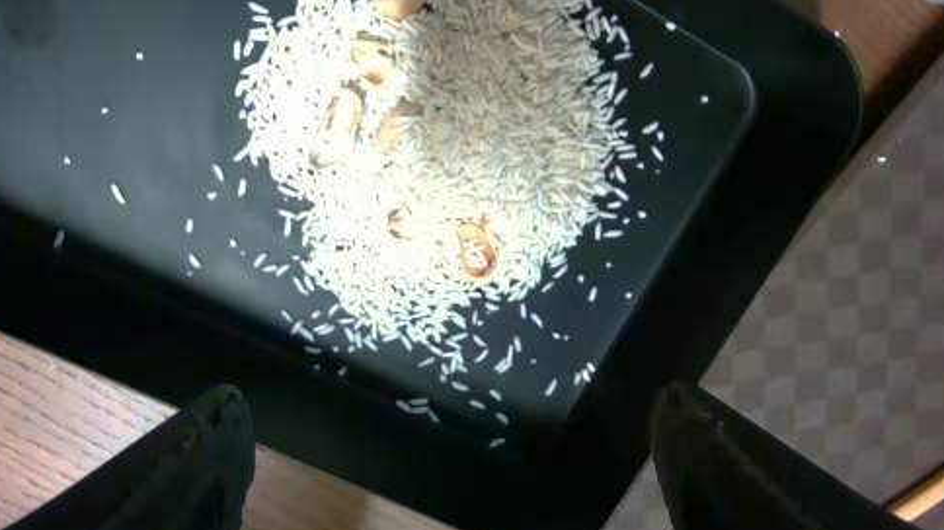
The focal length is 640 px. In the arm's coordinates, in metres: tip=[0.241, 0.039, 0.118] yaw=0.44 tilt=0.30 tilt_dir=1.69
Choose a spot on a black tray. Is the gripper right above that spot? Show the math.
Black tray: at (14, 18)
Going straight down, the gripper lands at: (409, 228)
Offset right in the image ≈ -0.124 m
Offset up in the image ≈ 0.068 m
Image right, in the arm's axes = (cos(yaw), sin(yaw)) = (cos(0.44), sin(0.44)) = (0.905, 0.426)
Image up, in the arm's axes = (-sin(yaw), cos(yaw)) = (-0.426, 0.905)
Move = offset right · image right + offset up · image up = -0.124 · (0.905, 0.426) + 0.068 · (-0.426, 0.905) = (-0.141, 0.009) m
Target = tip + move = (0.241, 0.039) + (-0.141, 0.009) = (0.100, 0.048) m
Distance to move = √((-0.141)² + 0.009²) = 0.141 m
Lined up (within 0.02 m)? 0.141 ≥ 0.02, so no
